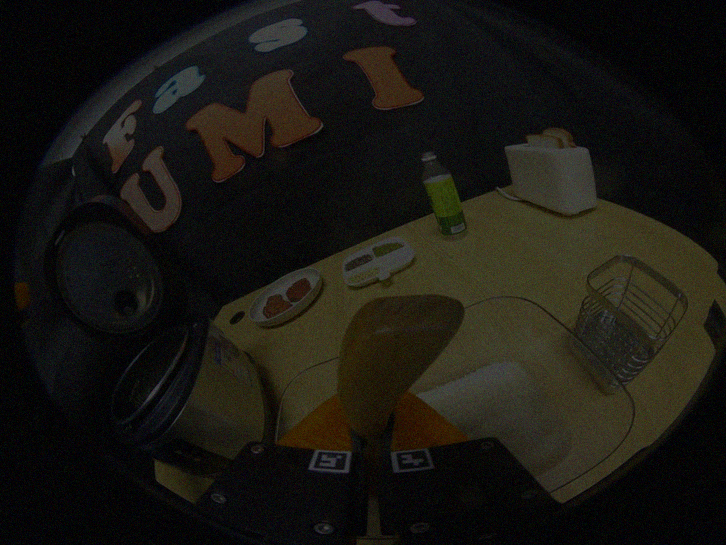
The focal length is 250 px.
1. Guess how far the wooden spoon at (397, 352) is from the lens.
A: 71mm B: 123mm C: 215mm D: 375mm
A
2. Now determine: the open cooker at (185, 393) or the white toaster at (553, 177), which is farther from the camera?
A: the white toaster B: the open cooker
A
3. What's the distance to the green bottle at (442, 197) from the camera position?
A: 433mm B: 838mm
A
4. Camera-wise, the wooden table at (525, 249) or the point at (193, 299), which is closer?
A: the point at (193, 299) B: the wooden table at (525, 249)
B
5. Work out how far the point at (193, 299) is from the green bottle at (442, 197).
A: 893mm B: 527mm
A
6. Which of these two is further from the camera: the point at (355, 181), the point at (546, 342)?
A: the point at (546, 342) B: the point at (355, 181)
B
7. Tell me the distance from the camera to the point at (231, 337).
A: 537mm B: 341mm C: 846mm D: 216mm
A
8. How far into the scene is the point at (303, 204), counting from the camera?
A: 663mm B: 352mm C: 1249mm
A
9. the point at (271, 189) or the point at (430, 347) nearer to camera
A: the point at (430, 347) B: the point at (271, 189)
A
